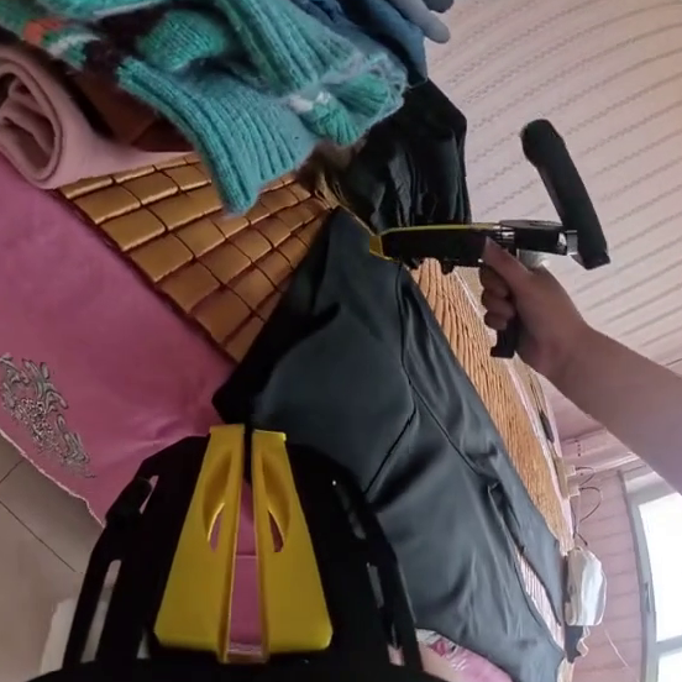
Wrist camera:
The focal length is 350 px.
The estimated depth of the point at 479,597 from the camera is 30.3 cm.
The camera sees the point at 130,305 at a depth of 17.0 cm.
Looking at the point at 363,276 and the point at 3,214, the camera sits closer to the point at 3,214.
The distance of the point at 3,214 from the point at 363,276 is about 32.6 cm.
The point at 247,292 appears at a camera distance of 23.4 cm.
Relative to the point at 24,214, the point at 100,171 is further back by 2.5 cm.
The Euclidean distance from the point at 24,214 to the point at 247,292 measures 15.4 cm.
